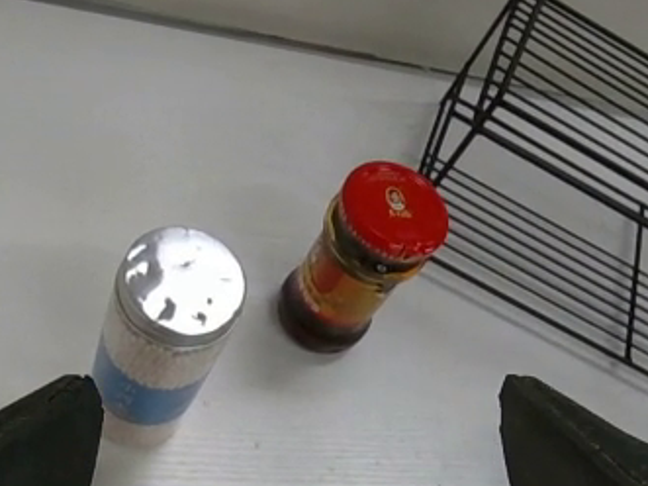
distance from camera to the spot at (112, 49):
61 centimetres
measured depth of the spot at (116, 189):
53 centimetres
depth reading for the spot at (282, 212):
57 centimetres
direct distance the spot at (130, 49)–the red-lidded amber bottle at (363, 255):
30 centimetres
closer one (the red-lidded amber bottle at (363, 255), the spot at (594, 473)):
The spot at (594, 473)
